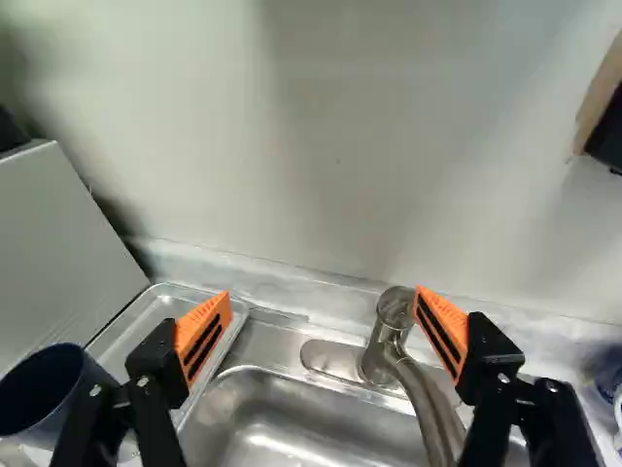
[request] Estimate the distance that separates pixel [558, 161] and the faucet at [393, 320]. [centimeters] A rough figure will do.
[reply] 24 cm
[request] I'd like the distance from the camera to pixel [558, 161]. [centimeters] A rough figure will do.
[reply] 24 cm
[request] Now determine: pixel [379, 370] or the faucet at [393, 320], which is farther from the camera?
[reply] pixel [379, 370]
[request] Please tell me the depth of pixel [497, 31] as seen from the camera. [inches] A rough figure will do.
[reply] 8 in
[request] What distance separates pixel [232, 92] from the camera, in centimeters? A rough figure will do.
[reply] 28 cm
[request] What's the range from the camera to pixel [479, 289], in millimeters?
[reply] 365 mm
